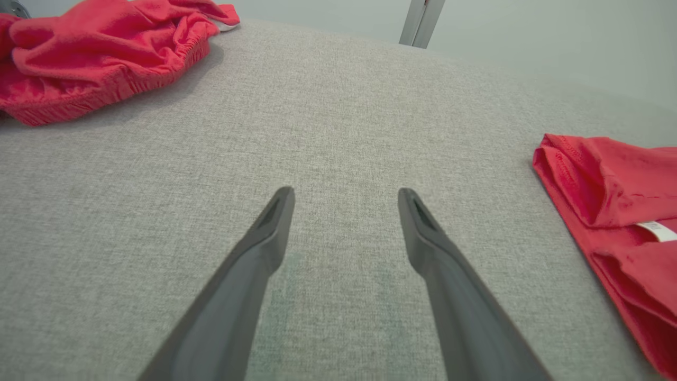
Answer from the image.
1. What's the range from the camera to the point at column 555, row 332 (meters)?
Roughly 0.13 m
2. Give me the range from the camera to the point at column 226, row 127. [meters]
Roughly 0.18 m
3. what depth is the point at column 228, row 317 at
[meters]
Roughly 0.06 m
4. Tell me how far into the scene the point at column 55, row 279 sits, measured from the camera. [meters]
Roughly 0.11 m
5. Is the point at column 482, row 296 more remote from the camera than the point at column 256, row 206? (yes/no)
No
